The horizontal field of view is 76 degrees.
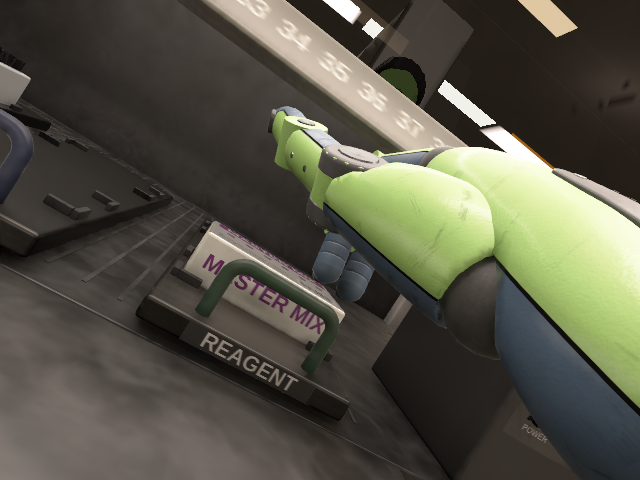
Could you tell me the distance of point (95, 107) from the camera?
2.873ft

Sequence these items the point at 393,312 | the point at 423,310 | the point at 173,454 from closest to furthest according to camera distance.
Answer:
the point at 423,310, the point at 173,454, the point at 393,312

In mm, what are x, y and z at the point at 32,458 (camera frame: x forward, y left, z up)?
(119, 83, -63)

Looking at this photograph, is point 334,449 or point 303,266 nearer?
point 334,449

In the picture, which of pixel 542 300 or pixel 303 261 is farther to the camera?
pixel 303 261

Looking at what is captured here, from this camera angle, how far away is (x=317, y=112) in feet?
3.182

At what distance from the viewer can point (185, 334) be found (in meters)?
0.241

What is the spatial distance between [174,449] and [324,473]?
0.084m

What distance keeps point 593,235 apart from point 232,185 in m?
0.933

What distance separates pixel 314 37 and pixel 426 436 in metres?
0.312

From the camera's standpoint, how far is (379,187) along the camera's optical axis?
9.9 centimetres

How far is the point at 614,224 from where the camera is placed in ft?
0.215

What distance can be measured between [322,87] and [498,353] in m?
0.166

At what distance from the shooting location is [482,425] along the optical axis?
300 millimetres

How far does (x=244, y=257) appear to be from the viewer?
307 millimetres

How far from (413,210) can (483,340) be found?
0.030 metres

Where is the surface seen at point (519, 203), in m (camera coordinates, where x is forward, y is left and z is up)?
(0.079, -0.039, 0.007)

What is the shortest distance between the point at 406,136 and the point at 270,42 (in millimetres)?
84

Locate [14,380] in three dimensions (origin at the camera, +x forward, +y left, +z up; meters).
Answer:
(0.142, 0.106, -0.049)

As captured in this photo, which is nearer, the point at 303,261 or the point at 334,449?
the point at 334,449

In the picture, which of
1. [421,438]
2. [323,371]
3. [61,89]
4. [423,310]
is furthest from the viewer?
[61,89]

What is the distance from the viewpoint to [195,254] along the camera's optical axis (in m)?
0.300

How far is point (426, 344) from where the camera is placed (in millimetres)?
409
